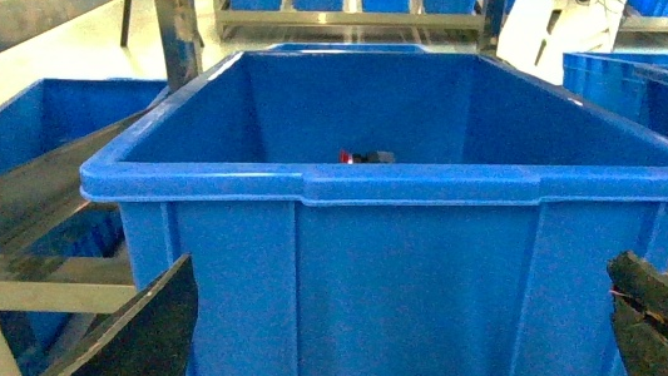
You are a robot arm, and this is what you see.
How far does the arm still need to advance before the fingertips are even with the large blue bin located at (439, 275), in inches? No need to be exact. 6 in
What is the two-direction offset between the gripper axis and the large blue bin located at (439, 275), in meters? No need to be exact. 0.04 m right and 0.13 m down
